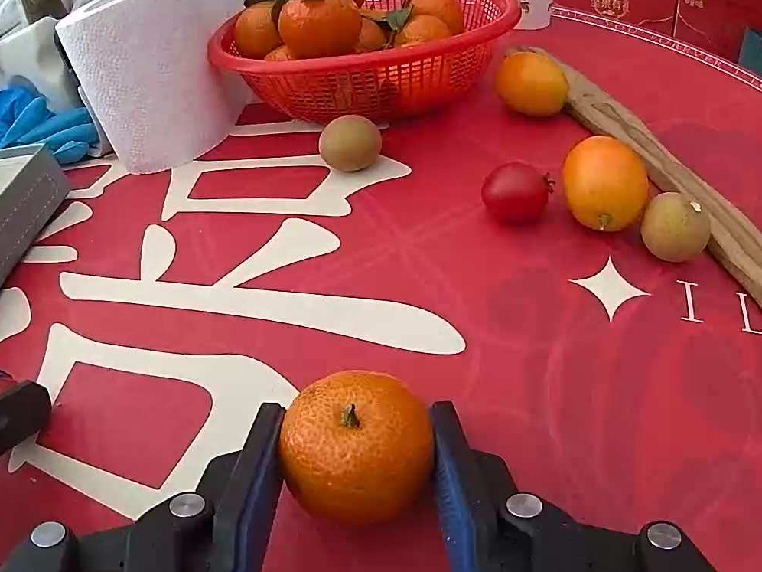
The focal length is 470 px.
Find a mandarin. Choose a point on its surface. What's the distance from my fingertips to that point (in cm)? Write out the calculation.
Where the fingertips would meet: at (360, 425), depth ≈ 12.9 cm
Mandarin: at (356, 446), depth ≈ 9.3 cm
Forward = object depth − fingertip depth = 9.3 − 12.9 = -3.6 cm
Right of the fingertips ≈ -0.1 cm
Down from the fingertips ≈ -0.6 cm
Total distance = √(forward² + right² + down²) = √((-3.6)² + (-0.1)² + (-0.6)²) = 3.7 cm
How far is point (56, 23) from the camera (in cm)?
23.7
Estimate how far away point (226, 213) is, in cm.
20.3
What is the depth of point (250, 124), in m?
0.25
